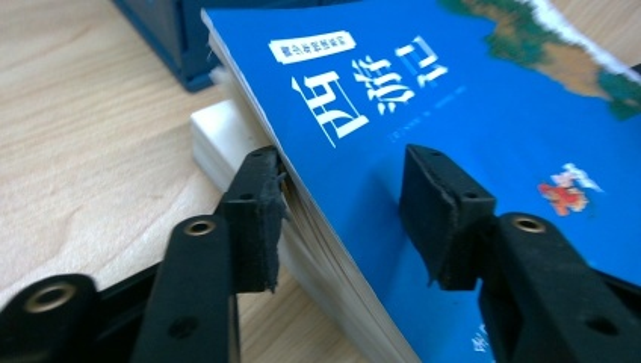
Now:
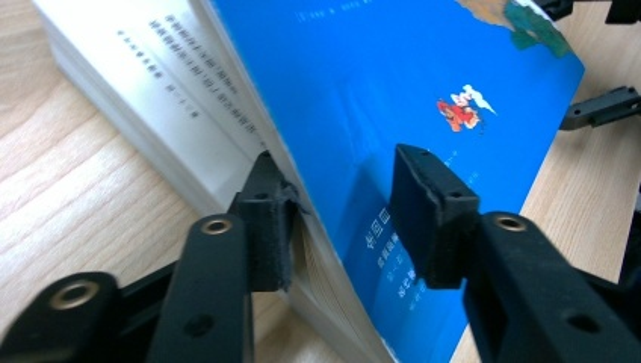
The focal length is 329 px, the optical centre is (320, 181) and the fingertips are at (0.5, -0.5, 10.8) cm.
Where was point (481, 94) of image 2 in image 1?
[585, 172]
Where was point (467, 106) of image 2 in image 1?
[572, 187]
